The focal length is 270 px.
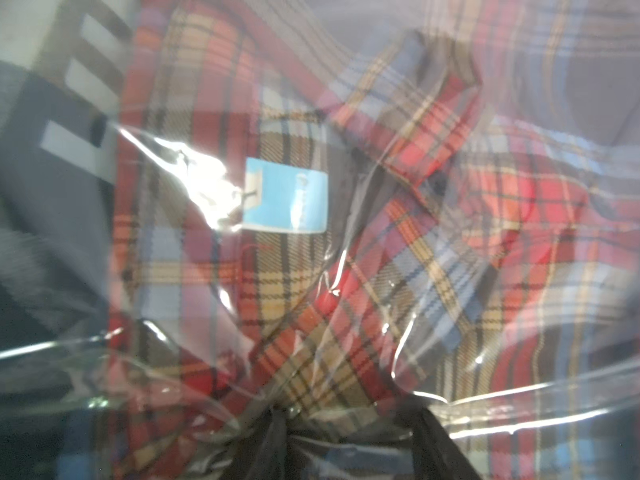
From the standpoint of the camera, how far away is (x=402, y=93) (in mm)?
99

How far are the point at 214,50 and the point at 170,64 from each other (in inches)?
0.58

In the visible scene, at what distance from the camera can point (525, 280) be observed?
0.094 metres

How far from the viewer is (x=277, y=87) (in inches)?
3.84

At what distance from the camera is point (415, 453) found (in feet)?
0.266

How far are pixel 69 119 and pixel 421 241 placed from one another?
0.120 meters

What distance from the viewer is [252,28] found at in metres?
0.103

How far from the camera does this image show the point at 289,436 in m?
0.101

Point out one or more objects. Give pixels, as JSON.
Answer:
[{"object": "tartan shirt", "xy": [292, 290]}]

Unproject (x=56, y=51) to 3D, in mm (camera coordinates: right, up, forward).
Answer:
(-84, 57, 98)

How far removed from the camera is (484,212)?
0.094 m

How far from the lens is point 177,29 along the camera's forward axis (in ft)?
0.332

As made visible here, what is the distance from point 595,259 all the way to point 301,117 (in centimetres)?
12.1

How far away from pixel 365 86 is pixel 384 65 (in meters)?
0.012

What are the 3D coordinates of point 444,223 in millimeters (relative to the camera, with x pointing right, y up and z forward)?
(46, 5, 94)
